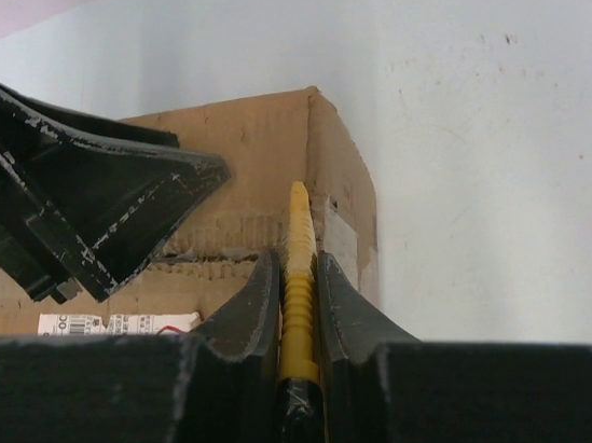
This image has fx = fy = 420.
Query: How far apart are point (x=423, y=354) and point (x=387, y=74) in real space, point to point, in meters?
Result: 0.423
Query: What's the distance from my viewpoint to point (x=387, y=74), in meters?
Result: 0.422
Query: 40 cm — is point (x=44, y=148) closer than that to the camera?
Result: yep
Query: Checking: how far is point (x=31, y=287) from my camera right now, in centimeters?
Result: 16.4
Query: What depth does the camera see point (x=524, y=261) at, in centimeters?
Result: 35.1
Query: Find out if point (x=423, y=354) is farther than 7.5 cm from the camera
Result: nope
